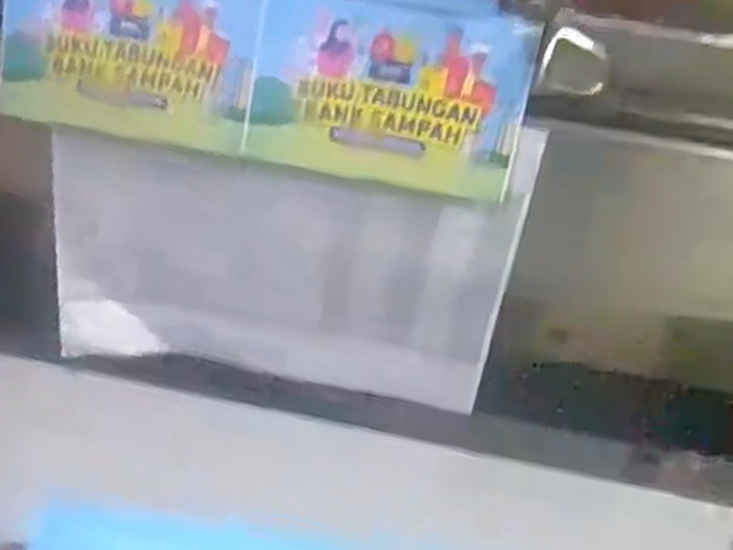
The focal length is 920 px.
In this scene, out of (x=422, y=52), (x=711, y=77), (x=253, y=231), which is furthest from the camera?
(x=711, y=77)

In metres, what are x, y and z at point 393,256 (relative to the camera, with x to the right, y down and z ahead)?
(0.015, -0.011, 0.584)

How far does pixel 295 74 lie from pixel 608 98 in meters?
0.598

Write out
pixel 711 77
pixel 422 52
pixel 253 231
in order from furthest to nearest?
pixel 711 77 → pixel 253 231 → pixel 422 52

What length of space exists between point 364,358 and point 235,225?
0.130 m

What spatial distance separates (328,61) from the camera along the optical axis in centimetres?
53.1

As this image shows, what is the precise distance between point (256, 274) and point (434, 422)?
0.553 feet

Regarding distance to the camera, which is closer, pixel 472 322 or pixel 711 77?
pixel 472 322

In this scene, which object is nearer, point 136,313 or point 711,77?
point 136,313

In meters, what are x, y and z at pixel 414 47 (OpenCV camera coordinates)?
(0.025, -0.125, 0.520)

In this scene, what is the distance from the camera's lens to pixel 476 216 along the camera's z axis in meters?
0.559

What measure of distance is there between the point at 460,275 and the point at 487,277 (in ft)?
0.054

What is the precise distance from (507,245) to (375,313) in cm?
9.9

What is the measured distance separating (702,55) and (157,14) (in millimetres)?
660

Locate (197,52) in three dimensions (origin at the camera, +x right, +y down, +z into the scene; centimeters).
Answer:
(-10.0, -12.9, 53.2)

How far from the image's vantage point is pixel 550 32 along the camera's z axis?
517 millimetres

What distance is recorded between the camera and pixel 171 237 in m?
0.587

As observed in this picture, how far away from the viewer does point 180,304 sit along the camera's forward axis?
0.608 metres

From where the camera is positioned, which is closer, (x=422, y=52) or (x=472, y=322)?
(x=422, y=52)

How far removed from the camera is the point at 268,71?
532 mm

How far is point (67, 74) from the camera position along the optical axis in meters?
0.536

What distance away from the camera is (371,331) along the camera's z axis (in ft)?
2.023

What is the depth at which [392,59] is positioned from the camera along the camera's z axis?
0.524 metres
